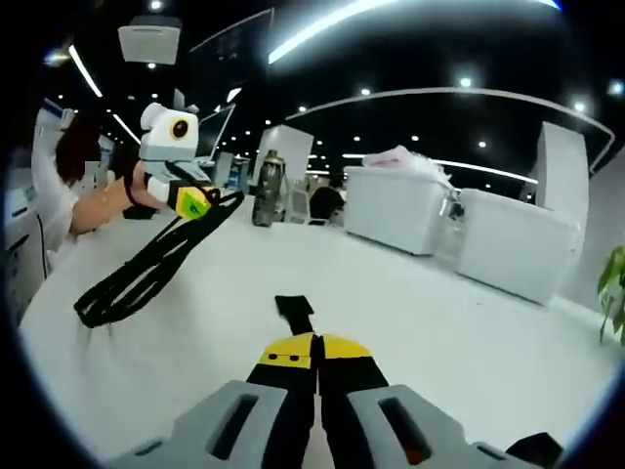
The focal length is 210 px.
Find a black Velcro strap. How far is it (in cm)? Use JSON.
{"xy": [295, 311], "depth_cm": 19.6}
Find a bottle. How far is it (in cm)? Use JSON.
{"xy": [266, 189], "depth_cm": 59.7}
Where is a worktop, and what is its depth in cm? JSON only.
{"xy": [420, 322], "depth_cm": 21.1}
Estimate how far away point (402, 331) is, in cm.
19.1
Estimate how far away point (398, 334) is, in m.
0.184
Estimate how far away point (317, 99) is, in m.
3.365
